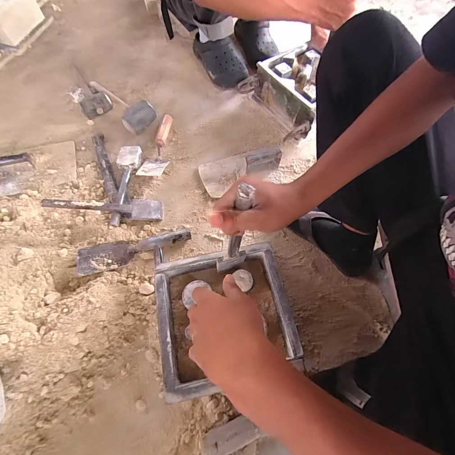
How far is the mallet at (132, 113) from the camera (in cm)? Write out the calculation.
Edges: (92, 81), (138, 134)
True span ~ 23.0 cm
Apparent span = sqrt((138 - 92)**2 + (134 - 81)**2) = 70 px
Focal length ~ 250 px
Depth = focal length * true span / apparent span = 250 * 23.0 / 70 = 82.1 cm
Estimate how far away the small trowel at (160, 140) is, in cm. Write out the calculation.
Edges: (170, 115), (141, 176)
True span ~ 20.3 cm
Apparent span = sqrt((170 - 141)**2 + (176 - 115)**2) = 68 px
Depth = focal length * true span / apparent span = 250 * 20.3 / 68 = 74.6 cm
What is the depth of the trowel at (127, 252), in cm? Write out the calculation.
Edges: (76, 262), (190, 238)
True span ~ 28.8 cm
Apparent span = sqrt((190 - 76)**2 + (262 - 238)**2) = 116 px
Depth = focal length * true span / apparent span = 250 * 28.8 / 116 = 62.1 cm
